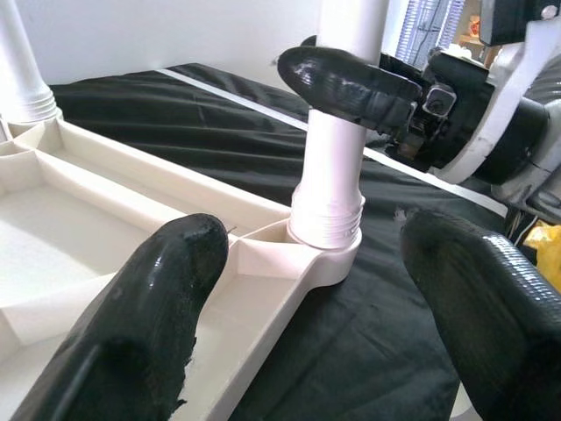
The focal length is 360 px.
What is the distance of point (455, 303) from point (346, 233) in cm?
16.1

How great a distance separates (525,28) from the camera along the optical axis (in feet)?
0.491

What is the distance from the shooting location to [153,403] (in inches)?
2.47

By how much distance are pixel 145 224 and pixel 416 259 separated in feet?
0.739

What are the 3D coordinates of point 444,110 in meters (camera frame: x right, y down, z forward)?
(0.077, -0.048, 0.169)

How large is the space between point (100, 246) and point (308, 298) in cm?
15.6

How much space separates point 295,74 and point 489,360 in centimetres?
15.0

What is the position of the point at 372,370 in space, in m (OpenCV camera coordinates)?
(0.053, 0.096, 0.211)

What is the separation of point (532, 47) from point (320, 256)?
158mm

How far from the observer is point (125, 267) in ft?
0.231

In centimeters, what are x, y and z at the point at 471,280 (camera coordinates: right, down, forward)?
(3.6, 1.4, 6.8)

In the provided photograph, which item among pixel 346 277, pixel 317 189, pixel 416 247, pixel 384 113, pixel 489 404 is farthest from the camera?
pixel 346 277

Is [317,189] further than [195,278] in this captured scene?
Yes

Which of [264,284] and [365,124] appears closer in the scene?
[365,124]

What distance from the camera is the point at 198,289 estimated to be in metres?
0.082

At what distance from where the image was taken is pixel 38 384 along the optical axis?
5.6 cm

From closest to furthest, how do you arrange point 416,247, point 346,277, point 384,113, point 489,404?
1. point 489,404
2. point 416,247
3. point 384,113
4. point 346,277

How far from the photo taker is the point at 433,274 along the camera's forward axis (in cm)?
8.3

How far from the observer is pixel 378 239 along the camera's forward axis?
1.025 feet

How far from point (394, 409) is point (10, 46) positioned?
40.3 centimetres

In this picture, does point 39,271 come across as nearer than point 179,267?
No

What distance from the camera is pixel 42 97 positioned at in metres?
0.327

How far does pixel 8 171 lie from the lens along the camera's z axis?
0.289 meters
